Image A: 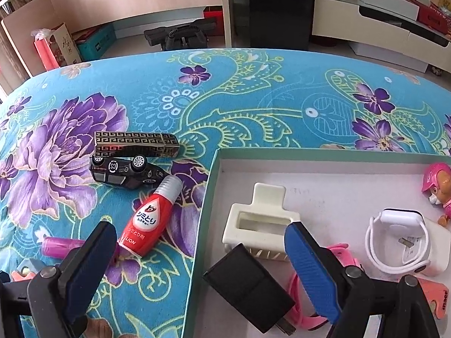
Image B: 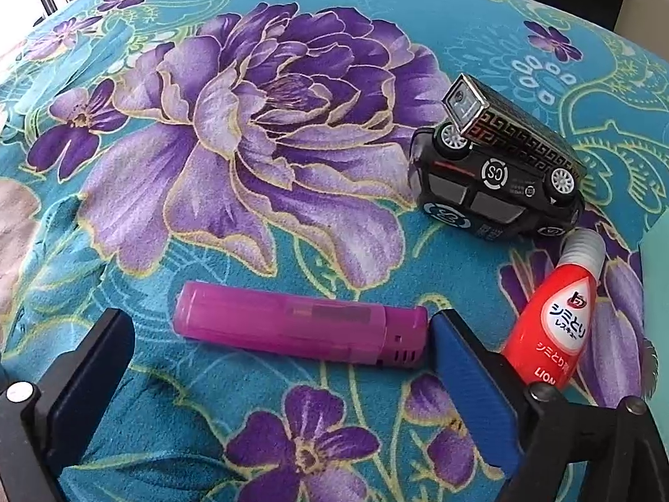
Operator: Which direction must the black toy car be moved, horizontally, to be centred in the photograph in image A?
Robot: right
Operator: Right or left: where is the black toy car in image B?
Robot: right
